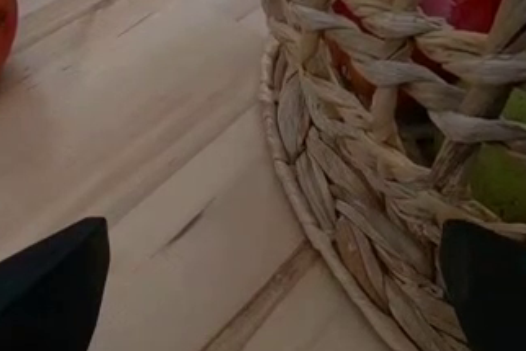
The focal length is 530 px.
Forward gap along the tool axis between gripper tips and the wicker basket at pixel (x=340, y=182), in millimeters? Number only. 97
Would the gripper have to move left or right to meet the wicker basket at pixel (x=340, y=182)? right
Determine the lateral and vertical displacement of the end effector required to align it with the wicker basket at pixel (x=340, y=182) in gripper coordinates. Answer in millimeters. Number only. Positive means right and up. (30, -26)
